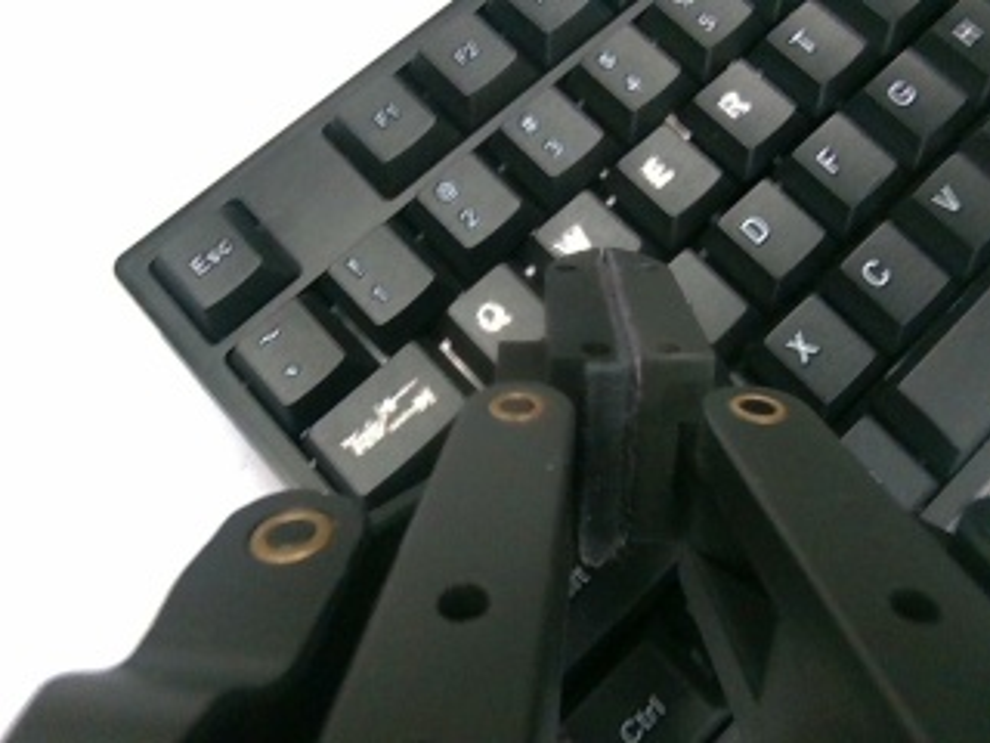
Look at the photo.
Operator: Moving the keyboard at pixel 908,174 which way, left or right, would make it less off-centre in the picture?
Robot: left
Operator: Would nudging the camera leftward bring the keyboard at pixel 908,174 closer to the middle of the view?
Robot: no
